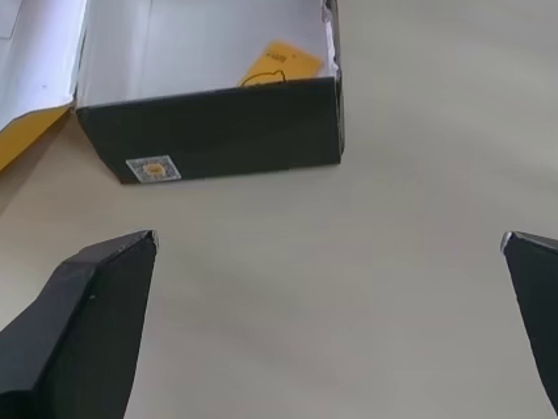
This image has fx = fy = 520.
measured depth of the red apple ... not in this picture
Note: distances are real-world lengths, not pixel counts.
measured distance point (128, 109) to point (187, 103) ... 2.9 cm
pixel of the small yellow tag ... (275, 62)
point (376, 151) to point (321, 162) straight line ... 3.0 cm
